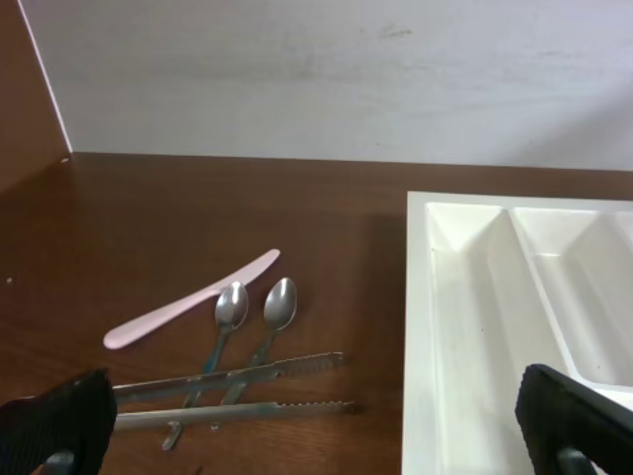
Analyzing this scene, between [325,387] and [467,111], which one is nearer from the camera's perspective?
[325,387]

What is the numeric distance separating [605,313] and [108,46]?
674 mm

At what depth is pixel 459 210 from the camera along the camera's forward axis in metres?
0.404

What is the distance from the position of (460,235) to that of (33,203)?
0.532 metres

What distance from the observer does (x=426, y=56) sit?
0.527 metres

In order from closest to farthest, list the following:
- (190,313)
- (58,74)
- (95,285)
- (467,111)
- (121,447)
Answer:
(121,447) → (190,313) → (95,285) → (467,111) → (58,74)

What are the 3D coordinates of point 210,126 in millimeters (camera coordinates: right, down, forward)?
(-156, -164, 632)

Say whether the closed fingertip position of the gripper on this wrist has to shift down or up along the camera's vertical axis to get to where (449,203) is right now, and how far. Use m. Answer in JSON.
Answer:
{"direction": "up", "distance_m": 0.066}

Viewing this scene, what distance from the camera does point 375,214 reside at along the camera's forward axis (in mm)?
489

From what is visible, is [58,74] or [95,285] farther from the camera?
[58,74]

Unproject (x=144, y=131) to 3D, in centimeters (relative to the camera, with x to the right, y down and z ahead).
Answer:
(-26.4, -16.3, 65.8)

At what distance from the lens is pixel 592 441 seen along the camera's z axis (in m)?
0.071

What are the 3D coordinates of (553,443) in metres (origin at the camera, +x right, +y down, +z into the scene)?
(0.046, 0.040, 0.082)

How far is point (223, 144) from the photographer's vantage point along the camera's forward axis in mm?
643

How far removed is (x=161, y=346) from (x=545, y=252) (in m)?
0.359

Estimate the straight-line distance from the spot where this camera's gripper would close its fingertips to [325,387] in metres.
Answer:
0.212

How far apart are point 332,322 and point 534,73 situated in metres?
0.404

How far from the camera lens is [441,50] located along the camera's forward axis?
521mm

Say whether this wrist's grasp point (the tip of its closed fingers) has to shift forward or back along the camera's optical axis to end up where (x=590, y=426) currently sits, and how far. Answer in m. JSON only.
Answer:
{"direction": "back", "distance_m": 0.024}

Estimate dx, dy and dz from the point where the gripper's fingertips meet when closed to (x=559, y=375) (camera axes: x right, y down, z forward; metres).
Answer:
(0.048, -0.007, -0.011)

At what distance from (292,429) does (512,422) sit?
142 millimetres

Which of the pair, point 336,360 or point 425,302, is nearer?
point 425,302

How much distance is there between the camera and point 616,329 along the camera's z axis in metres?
0.327

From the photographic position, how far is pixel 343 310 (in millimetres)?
360

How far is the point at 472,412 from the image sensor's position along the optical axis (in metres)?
0.281

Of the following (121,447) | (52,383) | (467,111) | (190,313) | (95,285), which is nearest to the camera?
(121,447)

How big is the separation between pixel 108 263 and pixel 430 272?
31.6cm
